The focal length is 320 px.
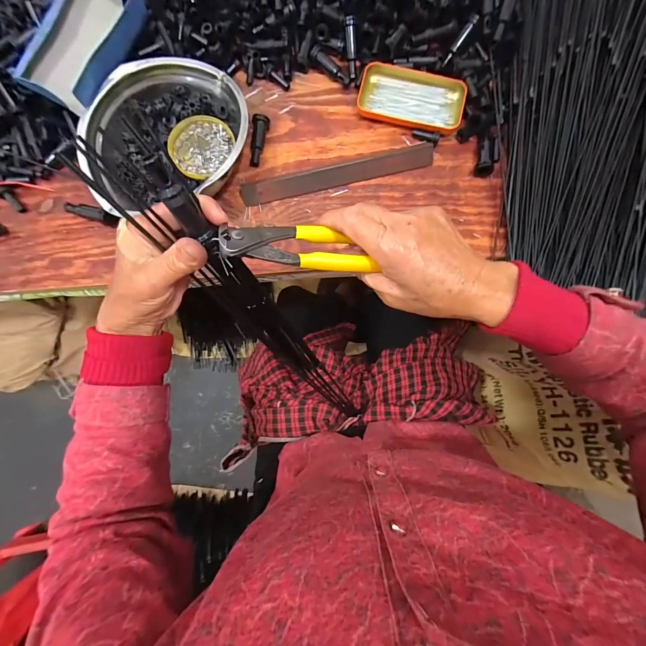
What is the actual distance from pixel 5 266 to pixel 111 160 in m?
0.21

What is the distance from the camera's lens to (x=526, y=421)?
2.434 ft

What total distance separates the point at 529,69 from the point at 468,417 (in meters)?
0.50

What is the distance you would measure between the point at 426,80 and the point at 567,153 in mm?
216

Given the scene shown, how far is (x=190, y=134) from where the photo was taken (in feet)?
1.39

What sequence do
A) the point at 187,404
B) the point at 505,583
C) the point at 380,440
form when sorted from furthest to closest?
the point at 187,404, the point at 380,440, the point at 505,583

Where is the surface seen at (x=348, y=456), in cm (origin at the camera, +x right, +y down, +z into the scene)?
(3.4, 17.4, 41.2)

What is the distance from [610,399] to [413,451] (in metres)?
0.17

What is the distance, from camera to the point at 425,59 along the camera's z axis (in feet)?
1.46

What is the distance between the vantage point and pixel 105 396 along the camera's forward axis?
0.27 metres

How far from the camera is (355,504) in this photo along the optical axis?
0.25m

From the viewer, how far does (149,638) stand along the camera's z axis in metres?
0.19

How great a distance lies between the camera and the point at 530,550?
18.5 cm

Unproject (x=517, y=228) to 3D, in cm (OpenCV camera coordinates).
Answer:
(26.0, -12.7, 42.4)

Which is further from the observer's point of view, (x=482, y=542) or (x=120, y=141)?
(x=120, y=141)

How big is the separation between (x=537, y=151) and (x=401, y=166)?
178mm

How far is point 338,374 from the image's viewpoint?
1.895ft

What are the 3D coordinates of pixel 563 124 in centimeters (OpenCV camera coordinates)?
(31.8, -26.2, 41.8)

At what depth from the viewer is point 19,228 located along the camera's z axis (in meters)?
0.44

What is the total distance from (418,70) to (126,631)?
0.66 m

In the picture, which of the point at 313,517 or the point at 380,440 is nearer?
the point at 313,517

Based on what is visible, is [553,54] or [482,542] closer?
[482,542]

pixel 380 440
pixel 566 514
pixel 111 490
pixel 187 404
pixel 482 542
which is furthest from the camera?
pixel 187 404
